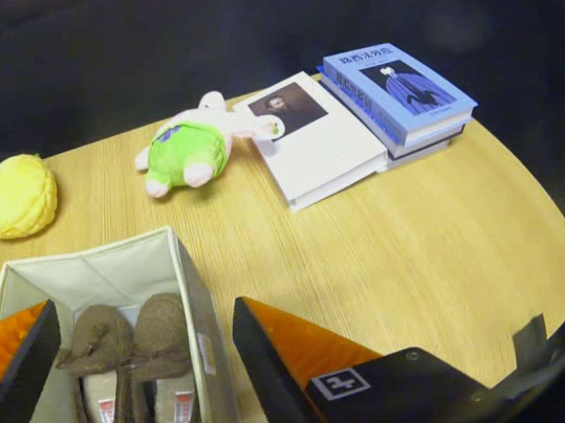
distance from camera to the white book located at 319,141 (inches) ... 20.7
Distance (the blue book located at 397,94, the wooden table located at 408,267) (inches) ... 11.7
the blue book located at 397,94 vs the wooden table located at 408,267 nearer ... wooden table
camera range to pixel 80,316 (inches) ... 13.7
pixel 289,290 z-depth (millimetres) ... 429
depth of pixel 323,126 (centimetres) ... 54.3
